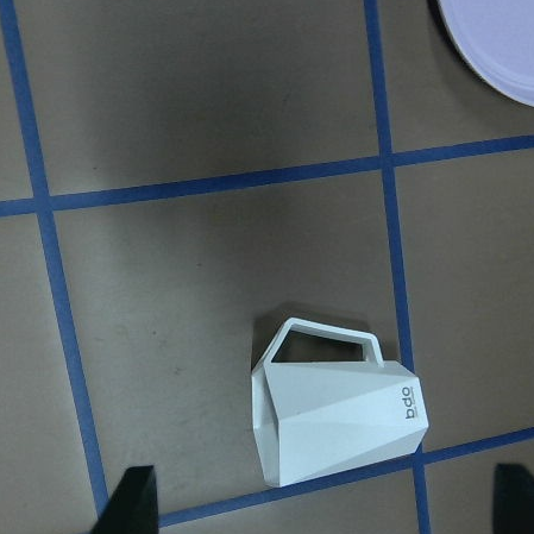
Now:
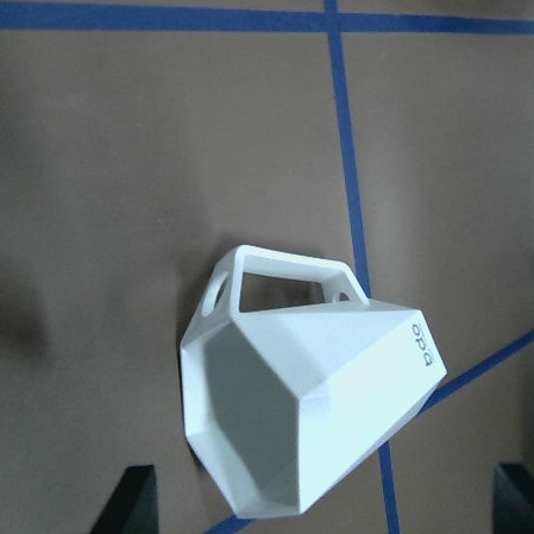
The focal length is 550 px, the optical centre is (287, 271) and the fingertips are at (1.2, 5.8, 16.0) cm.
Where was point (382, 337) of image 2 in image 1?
[368, 392]
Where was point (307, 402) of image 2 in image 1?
[285, 423]
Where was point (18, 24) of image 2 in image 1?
[173, 193]
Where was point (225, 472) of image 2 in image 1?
[263, 457]
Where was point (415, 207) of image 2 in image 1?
[464, 292]
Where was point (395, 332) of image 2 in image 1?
[383, 390]
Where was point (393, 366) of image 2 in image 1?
[370, 413]
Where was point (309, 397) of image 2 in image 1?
[288, 421]
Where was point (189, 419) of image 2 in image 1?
[254, 419]
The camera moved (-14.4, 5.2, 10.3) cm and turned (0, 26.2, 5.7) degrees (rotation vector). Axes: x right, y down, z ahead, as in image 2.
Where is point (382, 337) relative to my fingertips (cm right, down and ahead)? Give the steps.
In image 1: (368, 392)
Lens distortion: small
Corrected for the turn = (368, 392) rotated by (0, -26.2, -5.7) degrees = (123, 400)
Shift in x = 123 - 382 = -259 px
Pixels from centre = 123 - 287 = -164 px
Depth = (focal length · move right - pixels from centre · move ahead) / shift = (550 · (-14.4) - (-164) · 10.3) / (-259) = (-7920 - (-1689.2)) / (-259) = -6230.8 / (-259) = 24.1 cm
Right of the camera = (x - centre x) · depth / focal length = (382 - 287) · 24.1 / 550 = 4.2 cm
Down from the camera = (y - centre y) · depth / focal length = (337 - 271) · 24.1 / 550 = 2.9 cm
From the fingertips = (right, down, depth) - fingertips = (4.2, 2.9, 24.1) - (1.2, 5.8, 16.0) = (3.0, -2.9, 8.1) cm
Is that point where the fingertips would close? no
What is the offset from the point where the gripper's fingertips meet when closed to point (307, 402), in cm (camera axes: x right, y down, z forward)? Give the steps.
In image 1: (285, 423)
Lens distortion: small
Corrected for the turn = (285, 423) rotated by (0, -26.2, -5.7) degrees = (32, 453)
Shift in x = 32 - 307 = -275 px
Pixels from centre = 32 - 287 = -255 px
Depth = (focal length · move right - pixels from centre · move ahead) / shift = (550 · (-14.4) - (-255) · 10.3) / (-275) = (-7920 - (-2626.5)) / (-275) = -5293.5 / (-275) = 19.2 cm
Right of the camera = (x - centre x) · depth / focal length = (307 - 287) · 19.2 / 550 = 0.7 cm
Down from the camera = (y - centre y) · depth / focal length = (402 - 271) · 19.2 / 550 = 4.6 cm
From the fingertips = (right, down, depth) - fingertips = (0.7, 4.6, 19.2) - (1.2, 5.8, 16.0) = (-0.5, -1.2, 3.2) cm
Is that point where the fingertips would close? no
